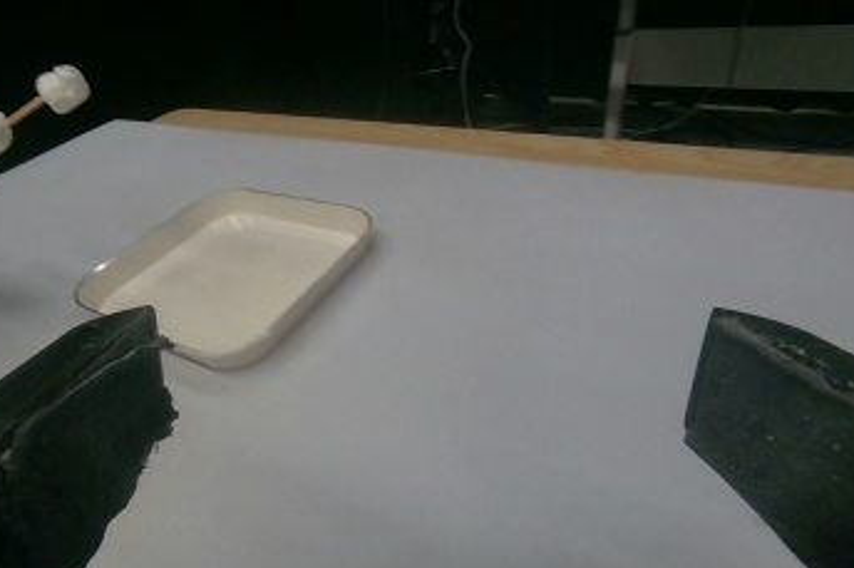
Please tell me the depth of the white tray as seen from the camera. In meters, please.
0.354 m

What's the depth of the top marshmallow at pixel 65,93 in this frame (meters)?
0.269 m

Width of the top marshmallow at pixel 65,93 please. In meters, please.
0.022 m

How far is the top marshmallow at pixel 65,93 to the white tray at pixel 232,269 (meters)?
0.135 m

